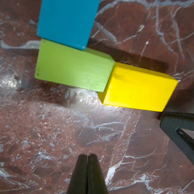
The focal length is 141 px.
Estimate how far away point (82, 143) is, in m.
0.141
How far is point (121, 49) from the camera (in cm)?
10.9
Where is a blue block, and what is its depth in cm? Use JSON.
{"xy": [72, 0], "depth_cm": 7.4}
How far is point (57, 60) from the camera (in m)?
0.087
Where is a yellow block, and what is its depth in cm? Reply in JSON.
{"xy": [138, 87], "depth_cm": 10.9}
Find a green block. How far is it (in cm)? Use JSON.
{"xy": [73, 68], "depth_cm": 9.2}
